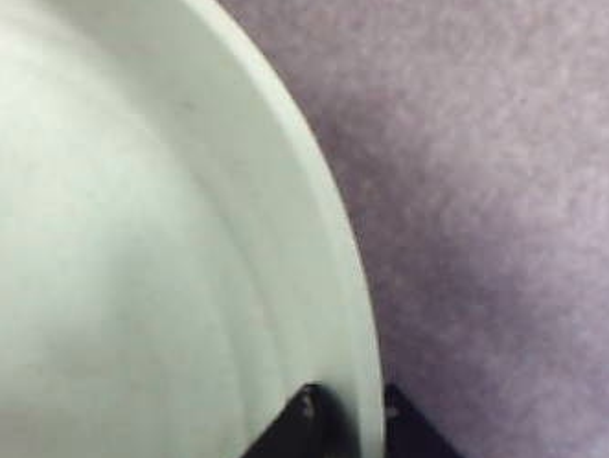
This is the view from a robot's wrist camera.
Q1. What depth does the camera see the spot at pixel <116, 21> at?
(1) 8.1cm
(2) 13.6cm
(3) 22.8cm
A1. (2)

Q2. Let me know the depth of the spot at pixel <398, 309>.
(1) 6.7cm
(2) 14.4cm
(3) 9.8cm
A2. (2)

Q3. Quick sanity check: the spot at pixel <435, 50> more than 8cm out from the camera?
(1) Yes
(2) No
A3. (1)

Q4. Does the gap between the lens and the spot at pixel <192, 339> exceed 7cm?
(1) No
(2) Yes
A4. (2)

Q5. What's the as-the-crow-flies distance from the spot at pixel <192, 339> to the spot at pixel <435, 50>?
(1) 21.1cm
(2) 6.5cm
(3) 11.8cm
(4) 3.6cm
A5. (2)

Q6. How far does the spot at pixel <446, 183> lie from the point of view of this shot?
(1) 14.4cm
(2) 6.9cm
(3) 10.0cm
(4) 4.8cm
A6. (1)

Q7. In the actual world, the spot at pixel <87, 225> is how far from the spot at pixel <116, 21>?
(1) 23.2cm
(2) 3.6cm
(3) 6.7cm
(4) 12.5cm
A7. (2)

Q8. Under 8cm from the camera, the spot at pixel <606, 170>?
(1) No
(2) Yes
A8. (1)

